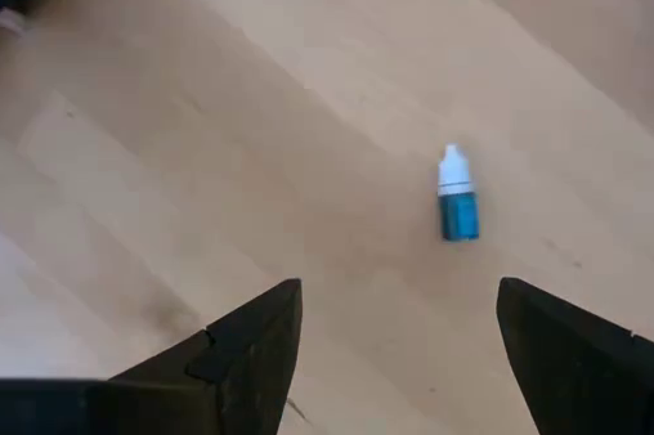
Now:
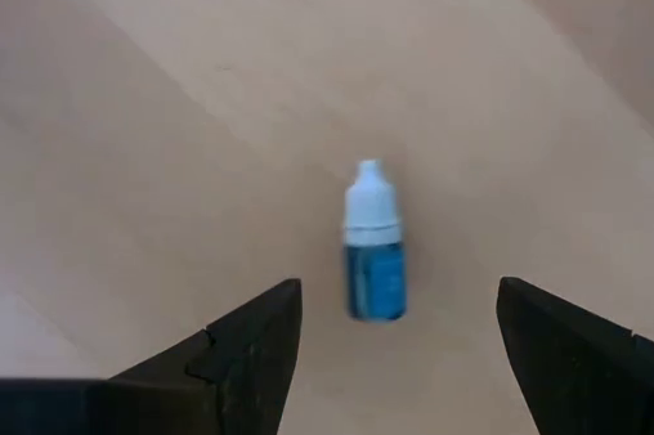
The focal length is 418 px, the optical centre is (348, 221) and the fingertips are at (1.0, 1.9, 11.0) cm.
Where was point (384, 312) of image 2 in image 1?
[467, 233]
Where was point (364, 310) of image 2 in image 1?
[454, 235]
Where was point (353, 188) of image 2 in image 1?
[442, 162]
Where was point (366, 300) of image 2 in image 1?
[454, 227]
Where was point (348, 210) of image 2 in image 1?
[440, 175]
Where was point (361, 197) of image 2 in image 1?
[447, 166]
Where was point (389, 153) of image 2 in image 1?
[466, 144]
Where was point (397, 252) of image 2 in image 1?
[471, 197]
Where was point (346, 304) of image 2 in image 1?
[441, 233]
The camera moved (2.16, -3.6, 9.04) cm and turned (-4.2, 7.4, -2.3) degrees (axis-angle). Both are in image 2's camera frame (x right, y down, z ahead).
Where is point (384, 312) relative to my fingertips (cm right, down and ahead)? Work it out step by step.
Same point in image 1: (467, 233)
Lens distortion: small
Corrected for the turn = (467, 233) rotated by (4.2, -7.4, 2.3) degrees = (410, 206)
Disparity in y = 206 - 312 = -106 px
Pixels from centre = 206 - 221 = -15 px
Depth = (focal length * move down - pixels from centre * move ahead) / disparity = (418 * (-3.6) - (-15) * 9.04) / (-106) = (-1504.8 - (-135.6)) / (-106) = -1369.2 / (-106) = 12.9 cm
Right of the camera = (x - centre x) * depth / focal length = (384 - 348) * 12.9 / 418 = 1.1 cm
Down from the camera = (y - centre y) * depth / focal length = (312 - 221) * 12.9 / 418 = 2.8 cm
From the fingertips = (right, down, depth) - fingertips = (1.1, 2.8, 12.9) - (1.0, 1.9, 11.0) = (0.1, 0.9, 1.9) cm
Would the fingertips close on that exact spot? maybe
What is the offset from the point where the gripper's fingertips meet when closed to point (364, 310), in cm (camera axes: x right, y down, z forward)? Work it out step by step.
Same point in image 1: (454, 235)
Lens distortion: small
Corrected for the turn = (454, 235) rotated by (4.2, -7.4, 2.3) degrees = (398, 207)
Disparity in y = 207 - 310 = -103 px
Pixels from centre = 207 - 221 = -14 px
Depth = (focal length * move down - pixels from centre * move ahead) / disparity = (418 * (-3.6) - (-14) * 9.04) / (-103) = (-1504.8 - (-126.56)) / (-103) = -1378.24 / (-103) = 13.4 cm
Right of the camera = (x - centre x) * depth / focal length = (364 - 348) * 13.4 / 418 = 0.5 cm
Down from the camera = (y - centre y) * depth / focal length = (310 - 221) * 13.4 / 418 = 2.9 cm
From the fingertips = (right, down, depth) - fingertips = (0.5, 2.9, 13.4) - (1.0, 1.9, 11.0) = (-0.5, 1.0, 2.4) cm
Would the fingertips close on that exact spot? no
